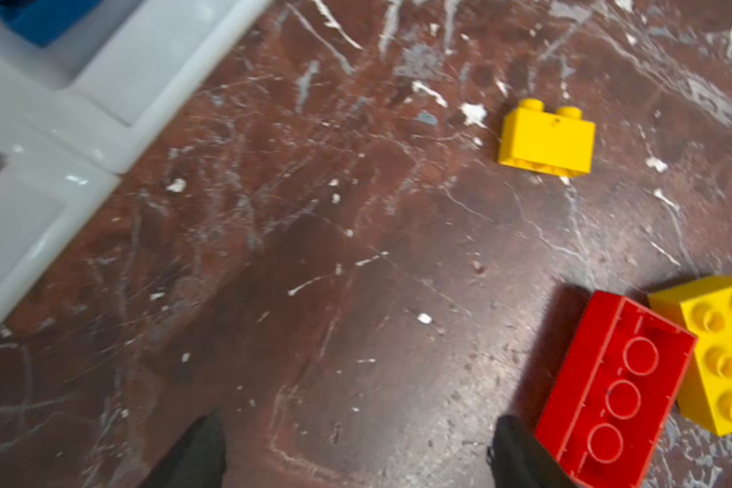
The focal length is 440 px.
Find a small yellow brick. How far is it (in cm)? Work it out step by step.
Position in the image: (544, 139)
Edge pixels: (502, 130), (593, 146)
Apparent size = sqrt((593 - 502)^2 + (146 - 130)^2) = 92 px
Real size: about 3.5 cm
Depth = focal length * real size / apparent size = 440 * 3.5 / 92 = 16.7 cm
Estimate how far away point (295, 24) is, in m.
0.188
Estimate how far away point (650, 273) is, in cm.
18.6
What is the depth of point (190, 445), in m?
0.082
